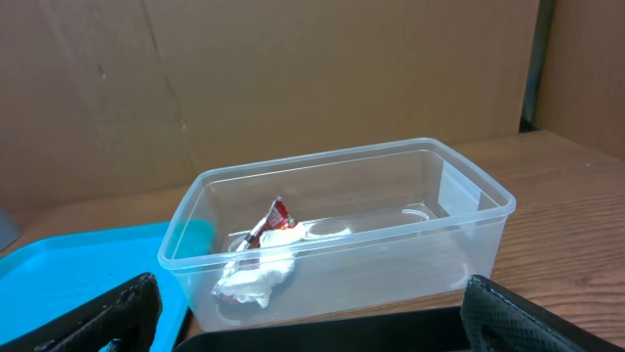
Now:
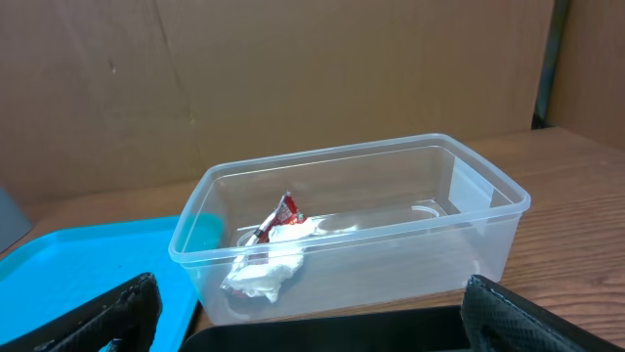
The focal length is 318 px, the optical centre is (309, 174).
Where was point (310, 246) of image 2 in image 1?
[300, 251]
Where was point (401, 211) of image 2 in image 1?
[392, 215]
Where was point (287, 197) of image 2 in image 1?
[278, 201]
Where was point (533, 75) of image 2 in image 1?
[519, 80]
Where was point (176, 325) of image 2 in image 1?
[166, 332]
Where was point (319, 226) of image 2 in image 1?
[310, 230]
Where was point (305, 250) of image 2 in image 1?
[296, 255]
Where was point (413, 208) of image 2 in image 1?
[403, 212]
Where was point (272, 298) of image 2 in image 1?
[263, 304]
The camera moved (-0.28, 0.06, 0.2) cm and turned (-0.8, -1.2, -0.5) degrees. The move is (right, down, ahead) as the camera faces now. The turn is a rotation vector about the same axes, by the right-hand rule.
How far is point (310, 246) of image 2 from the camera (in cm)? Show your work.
Same point in image 1: (300, 251)
Lens distortion: small
With the camera's turn undone = (300, 251) rotated by (0.8, 1.2, 0.5) degrees = (306, 246)
Parallax in x = 306 − 310 = -4 px, too small to triangulate
Depth by eye ≈ 25.8 cm
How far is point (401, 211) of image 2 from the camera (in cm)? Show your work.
Same point in image 1: (392, 215)
Lens distortion: small
With the camera's turn undone = (392, 215) rotated by (0.8, 1.2, 0.5) degrees = (399, 211)
Parallax in x = 399 − 401 = -2 px, too small to triangulate
Depth by eye ≈ 43.7 cm
